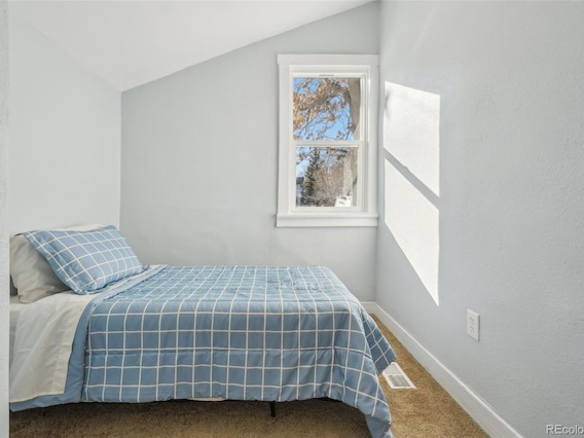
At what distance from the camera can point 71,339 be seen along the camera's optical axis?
4.61 ft

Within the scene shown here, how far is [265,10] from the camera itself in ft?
8.33

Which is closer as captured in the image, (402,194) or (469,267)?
(469,267)

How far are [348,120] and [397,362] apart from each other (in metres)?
2.08

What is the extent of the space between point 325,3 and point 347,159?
1295mm

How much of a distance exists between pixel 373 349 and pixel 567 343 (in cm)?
73

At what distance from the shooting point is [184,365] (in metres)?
1.44

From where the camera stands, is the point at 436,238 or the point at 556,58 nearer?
the point at 556,58

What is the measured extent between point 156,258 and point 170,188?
0.64 m

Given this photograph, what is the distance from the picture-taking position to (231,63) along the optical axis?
9.70ft

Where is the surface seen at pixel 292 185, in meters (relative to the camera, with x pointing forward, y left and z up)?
(3.08, 0.00, 0.31)

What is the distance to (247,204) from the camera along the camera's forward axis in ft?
9.85

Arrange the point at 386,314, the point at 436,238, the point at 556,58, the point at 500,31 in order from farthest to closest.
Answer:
the point at 386,314, the point at 436,238, the point at 500,31, the point at 556,58

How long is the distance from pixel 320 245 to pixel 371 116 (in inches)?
48.8

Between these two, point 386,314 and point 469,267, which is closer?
point 469,267

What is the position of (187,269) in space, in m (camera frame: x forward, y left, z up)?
(2.34, 0.73, -0.36)

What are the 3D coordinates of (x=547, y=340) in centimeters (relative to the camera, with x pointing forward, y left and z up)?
(119, -89, -42)

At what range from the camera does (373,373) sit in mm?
1403

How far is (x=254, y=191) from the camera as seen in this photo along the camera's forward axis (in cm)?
300

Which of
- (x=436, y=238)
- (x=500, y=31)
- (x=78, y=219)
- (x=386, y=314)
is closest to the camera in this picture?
(x=500, y=31)

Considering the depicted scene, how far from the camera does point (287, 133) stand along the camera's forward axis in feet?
9.80

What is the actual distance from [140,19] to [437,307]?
256 cm

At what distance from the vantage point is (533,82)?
126cm
